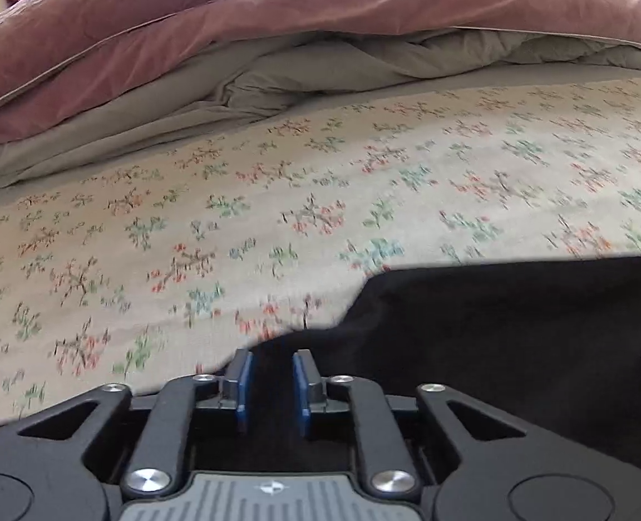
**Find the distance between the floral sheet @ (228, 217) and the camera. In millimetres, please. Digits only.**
336

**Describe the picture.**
A dark gripper reaches toward black fabric lying on a cream floral sheet, with pink and grey bedding behind.

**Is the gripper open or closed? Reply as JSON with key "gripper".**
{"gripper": "open"}

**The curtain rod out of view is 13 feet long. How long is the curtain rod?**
13 feet

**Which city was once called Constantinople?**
Istanbul

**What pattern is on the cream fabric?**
Small red and green floral sprigs

